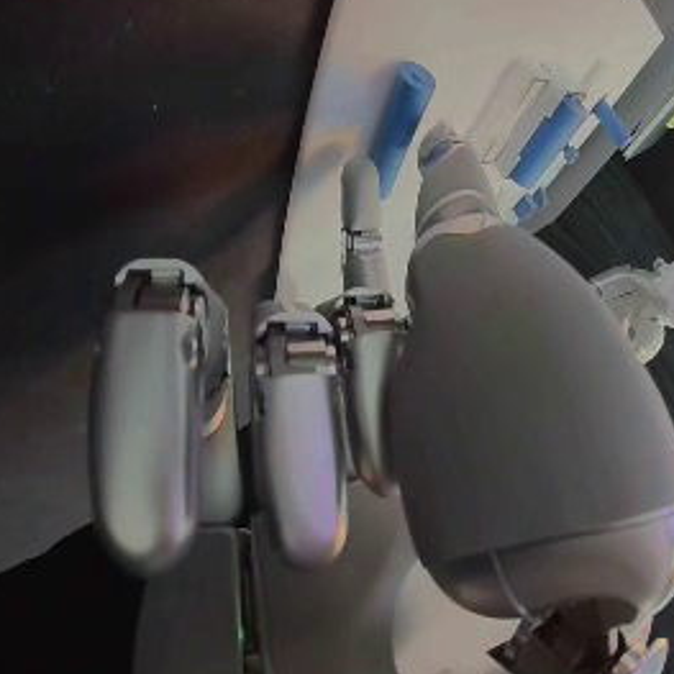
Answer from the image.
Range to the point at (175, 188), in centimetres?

10.2 cm.

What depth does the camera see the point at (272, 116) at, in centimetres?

10.1 cm.

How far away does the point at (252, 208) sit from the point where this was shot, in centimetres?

13.0 cm.

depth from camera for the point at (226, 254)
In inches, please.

5.6 in.

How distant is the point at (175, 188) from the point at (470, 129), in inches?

5.8 in.

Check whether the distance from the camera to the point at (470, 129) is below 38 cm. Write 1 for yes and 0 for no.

1

